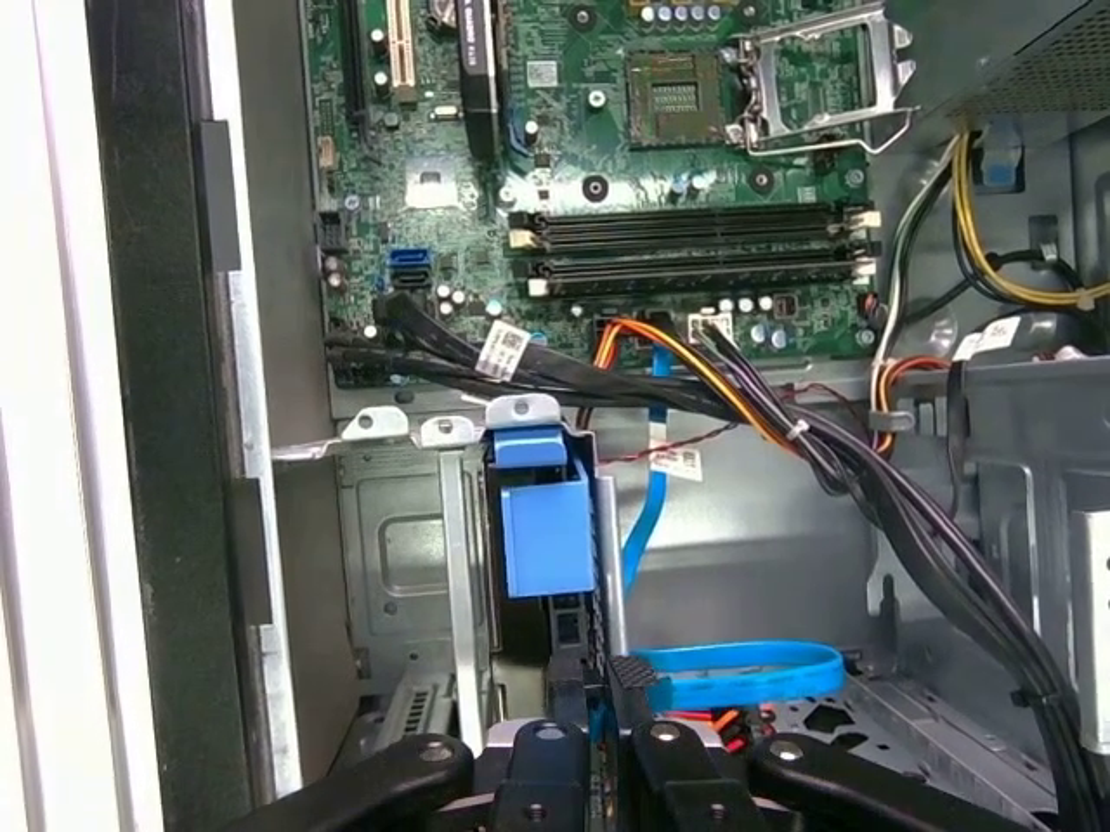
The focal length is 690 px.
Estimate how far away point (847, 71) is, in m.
0.307
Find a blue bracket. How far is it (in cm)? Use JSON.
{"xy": [548, 512], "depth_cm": 16.3}
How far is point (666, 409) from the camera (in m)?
0.268
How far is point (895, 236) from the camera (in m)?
0.313
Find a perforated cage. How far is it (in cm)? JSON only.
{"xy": [1058, 77], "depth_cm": 25.3}
